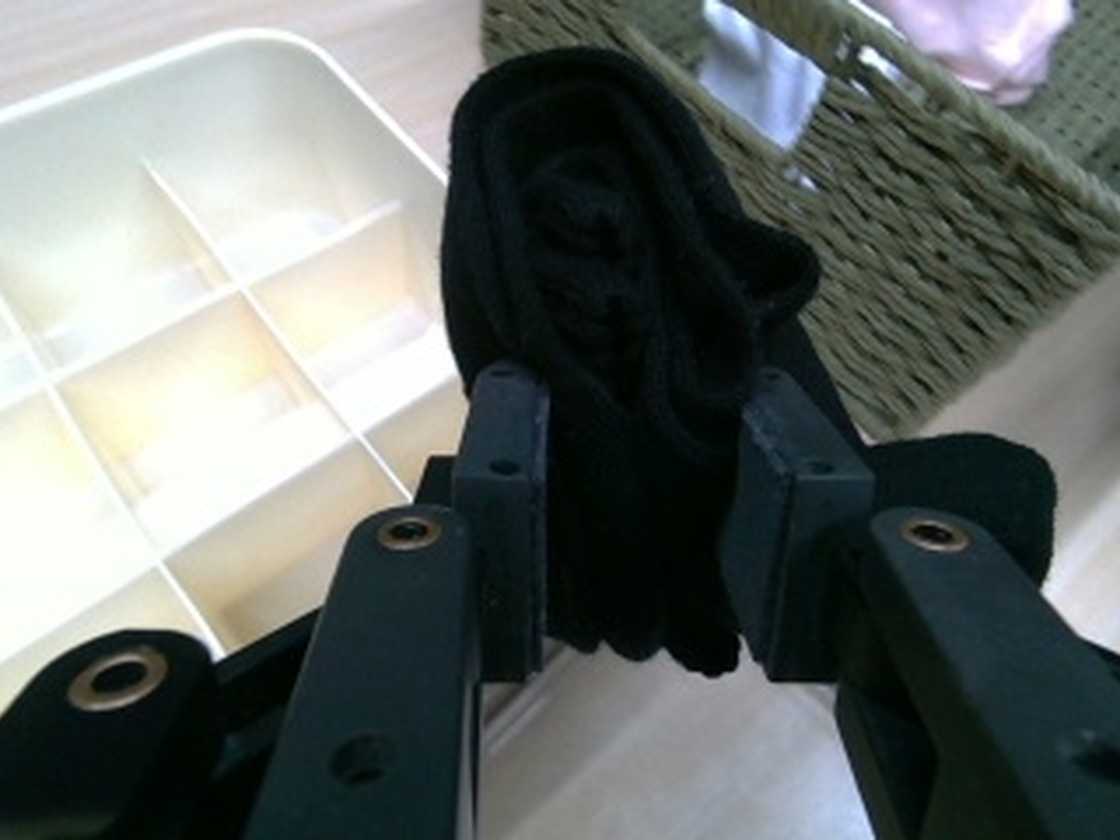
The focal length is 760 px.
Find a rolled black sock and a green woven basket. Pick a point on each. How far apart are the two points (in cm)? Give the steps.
Rolled black sock: at (624, 351), depth ≈ 9.6 cm
Green woven basket: at (957, 190), depth ≈ 20.2 cm
Gap in the image plane ≈ 10.9 cm
Depth gap = 20.2 - 9.6 = 10.6 cm
Straight-line distance = √(gap in the image plane² + depth gap²) = √(10.9² + 10.6²) = 15.2 cm
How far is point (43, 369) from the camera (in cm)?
20.6
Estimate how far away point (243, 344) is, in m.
0.242
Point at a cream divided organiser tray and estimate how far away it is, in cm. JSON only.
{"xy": [47, 386], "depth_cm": 20.2}
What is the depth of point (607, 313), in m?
0.095
